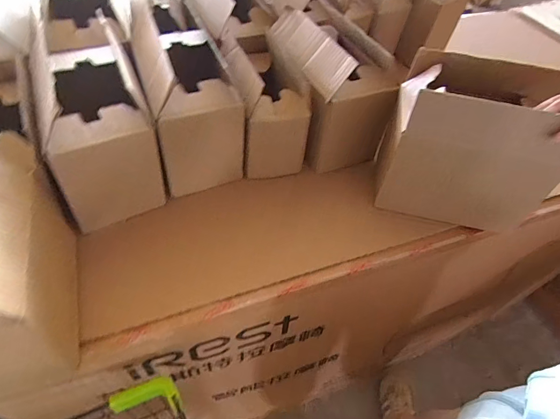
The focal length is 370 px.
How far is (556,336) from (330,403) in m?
0.87

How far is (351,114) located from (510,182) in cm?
25.2

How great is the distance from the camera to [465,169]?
524 mm

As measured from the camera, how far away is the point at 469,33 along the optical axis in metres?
1.18

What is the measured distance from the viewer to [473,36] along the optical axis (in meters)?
1.20

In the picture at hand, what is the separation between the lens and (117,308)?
549mm

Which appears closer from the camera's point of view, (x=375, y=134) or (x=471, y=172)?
(x=471, y=172)

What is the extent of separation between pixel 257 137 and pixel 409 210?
275 mm

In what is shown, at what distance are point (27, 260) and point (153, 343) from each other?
19.7cm

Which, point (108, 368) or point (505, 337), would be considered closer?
point (108, 368)

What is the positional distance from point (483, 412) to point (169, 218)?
1.644ft

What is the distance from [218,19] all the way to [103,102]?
0.925 ft

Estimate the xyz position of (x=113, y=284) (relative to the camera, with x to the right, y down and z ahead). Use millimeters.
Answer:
(-252, 114, 550)

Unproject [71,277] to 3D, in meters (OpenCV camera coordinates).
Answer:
(-0.274, 0.089, 0.474)

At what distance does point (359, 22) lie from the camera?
840mm

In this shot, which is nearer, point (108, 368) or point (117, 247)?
point (108, 368)

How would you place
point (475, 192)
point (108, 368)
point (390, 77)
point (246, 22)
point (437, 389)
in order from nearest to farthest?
1. point (108, 368)
2. point (475, 192)
3. point (390, 77)
4. point (246, 22)
5. point (437, 389)

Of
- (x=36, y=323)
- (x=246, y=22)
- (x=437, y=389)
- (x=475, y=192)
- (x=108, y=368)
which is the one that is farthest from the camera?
(x=437, y=389)

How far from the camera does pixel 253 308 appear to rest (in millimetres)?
514

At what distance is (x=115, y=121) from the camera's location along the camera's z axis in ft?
1.56

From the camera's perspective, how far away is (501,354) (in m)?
1.28

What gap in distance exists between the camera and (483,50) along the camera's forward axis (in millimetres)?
1280

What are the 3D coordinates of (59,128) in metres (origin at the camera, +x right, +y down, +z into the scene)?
(-0.278, -0.103, 0.455)
